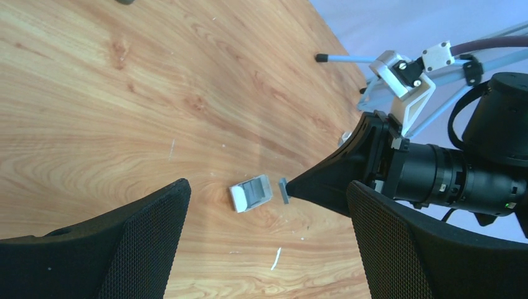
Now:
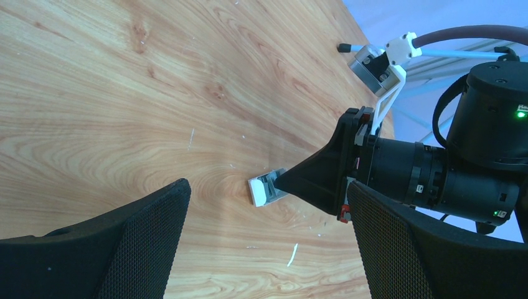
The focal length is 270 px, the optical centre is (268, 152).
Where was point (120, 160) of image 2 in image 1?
[101, 171]
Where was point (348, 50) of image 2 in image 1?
[325, 60]
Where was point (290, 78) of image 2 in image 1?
[269, 88]
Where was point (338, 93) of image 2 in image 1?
[317, 101]
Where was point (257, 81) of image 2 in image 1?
[236, 92]
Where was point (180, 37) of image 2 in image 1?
[159, 53]
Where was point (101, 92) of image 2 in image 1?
[81, 107]
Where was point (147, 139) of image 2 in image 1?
[128, 151]
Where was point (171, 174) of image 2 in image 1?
[153, 183]
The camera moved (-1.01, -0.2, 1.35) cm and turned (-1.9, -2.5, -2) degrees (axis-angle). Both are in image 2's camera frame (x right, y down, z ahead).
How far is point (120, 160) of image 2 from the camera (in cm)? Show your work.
Match in image 1: (101, 171)
Lens distortion: small
With the camera's turn undone = (101, 171) rotated by (1.9, 2.5, 2) degrees = (117, 156)
Shift in y = 156 − 160 = -4 px, too small to triangulate
Depth by eye ≈ 19.8 cm
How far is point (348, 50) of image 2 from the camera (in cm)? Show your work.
Match in image 1: (325, 60)
Lens distortion: small
With the camera's turn undone = (325, 60) rotated by (1.9, 2.5, 2) degrees = (342, 51)
Shift in x = 342 − 348 = -6 px, too small to triangulate
Depth by eye ≈ 58.1 cm
